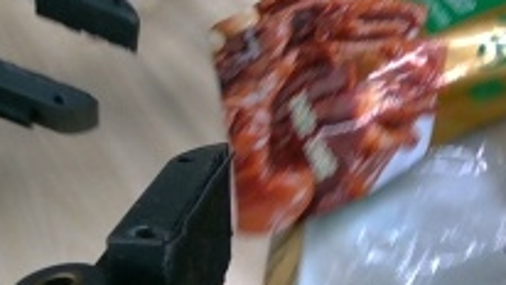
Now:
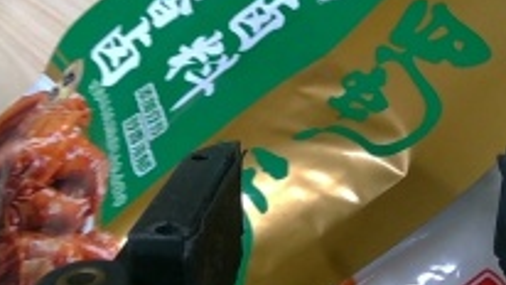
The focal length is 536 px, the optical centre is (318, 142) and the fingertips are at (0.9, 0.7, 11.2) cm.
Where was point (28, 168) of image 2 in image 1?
[337, 9]
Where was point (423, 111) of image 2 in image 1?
out of view
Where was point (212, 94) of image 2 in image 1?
out of view
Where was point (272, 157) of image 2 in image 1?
out of view
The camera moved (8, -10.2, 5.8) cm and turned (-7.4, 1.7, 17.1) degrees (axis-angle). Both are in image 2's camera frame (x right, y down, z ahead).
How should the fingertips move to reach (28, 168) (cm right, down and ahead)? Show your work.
Match in image 1: (337, 9)
Lens distortion: small
With the camera's turn undone = (337, 9) rotated by (7.4, -1.7, -17.1) degrees = (270, -64)
Parallax in x = 270 - 28 = 242 px
Pixels from centre = 270 - 318 = -48 px
Depth = (focal length · move right - pixels from centre · move ahead) / parallax = (536 · 8 - (-48) · 5.8) / 242 = (4288 - (-278.4)) / 242 = 4566.4 / 242 = 18.9 cm
Right of the camera = (x - centre x) · depth / focal length = (28 - 318) · 18.9 / 536 = -10.2 cm
Down from the camera = (y - centre y) · depth / focal length = (168 - 142) · 18.9 / 536 = 0.9 cm
From the fingertips = (right, down, depth) - fingertips = (-10.2, 0.9, 18.9) - (0.9, 0.7, 11.2) = (-11.1, 0.2, 7.7) cm
Would the fingertips close on that exact spot? no
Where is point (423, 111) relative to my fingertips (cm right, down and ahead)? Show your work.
Match in image 1: out of view, so can't triangulate
Depth ≈ 12.0 cm
Right of the camera = (x - centre x) · depth / focal length = (423 - 318) · 12.0 / 536 = 2.4 cm
Down from the camera = (y - centre y) · depth / focal length = (111 - 142) · 12.0 / 536 = -0.7 cm
From the fingertips = (right, down, depth) - fingertips = (2.4, -0.7, 12.0) - (0.9, 0.7, 11.2) = (1.5, -1.4, 0.8) cm
Would the fingertips close on that exact spot? maybe
